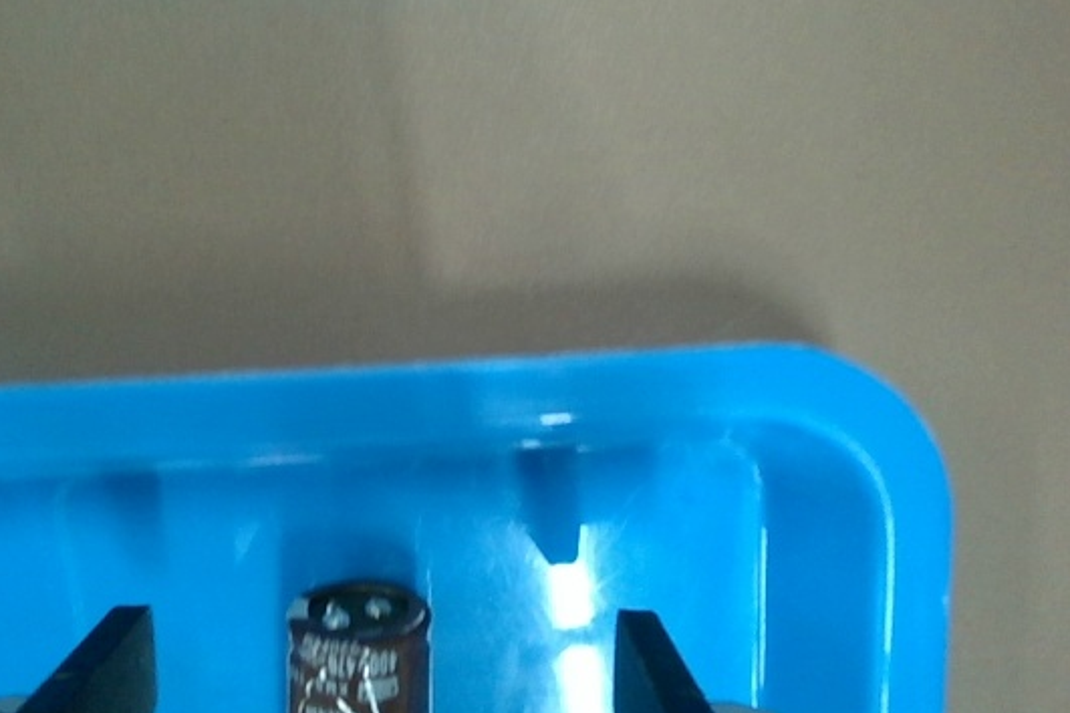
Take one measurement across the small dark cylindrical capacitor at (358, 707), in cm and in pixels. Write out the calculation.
True size ≈ 2.7 cm
Endpoints: (289, 707), (428, 707)
Size in pixels = 428 - 289 = 139 px
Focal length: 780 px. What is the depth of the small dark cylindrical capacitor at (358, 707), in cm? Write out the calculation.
Distance = focal length * true size / size in pixels = 780 * 2.7 / 139 = 15.2 cm
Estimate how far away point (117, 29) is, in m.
0.160
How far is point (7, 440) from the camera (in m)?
0.140
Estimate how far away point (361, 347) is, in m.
0.170
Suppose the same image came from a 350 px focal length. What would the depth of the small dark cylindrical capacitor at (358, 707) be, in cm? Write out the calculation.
Distance = focal length * true size / size in pixels = 350 * 2.7 / 139 = 6.8 cm
